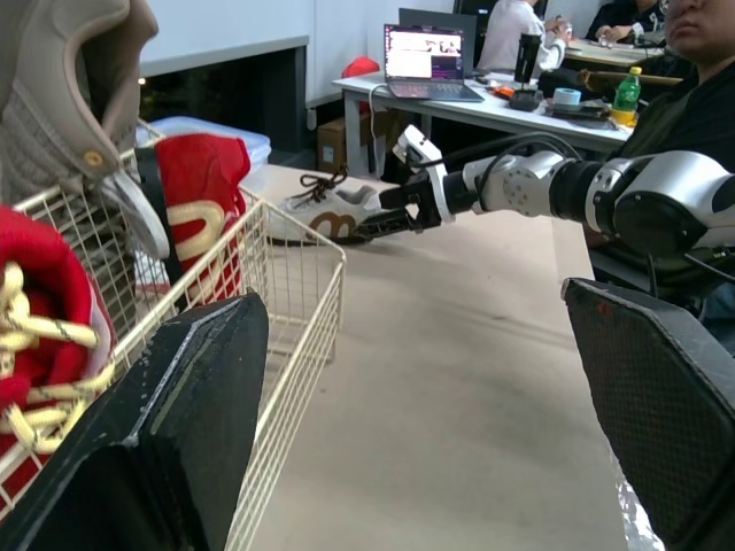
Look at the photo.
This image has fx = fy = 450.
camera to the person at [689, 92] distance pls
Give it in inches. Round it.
34 in
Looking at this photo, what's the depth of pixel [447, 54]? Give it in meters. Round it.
1.52 m
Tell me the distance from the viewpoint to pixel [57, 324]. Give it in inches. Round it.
6 in
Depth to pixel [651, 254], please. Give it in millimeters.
341 mm
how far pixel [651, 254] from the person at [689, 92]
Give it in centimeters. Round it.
75 cm
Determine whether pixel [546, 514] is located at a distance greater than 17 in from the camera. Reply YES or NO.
NO
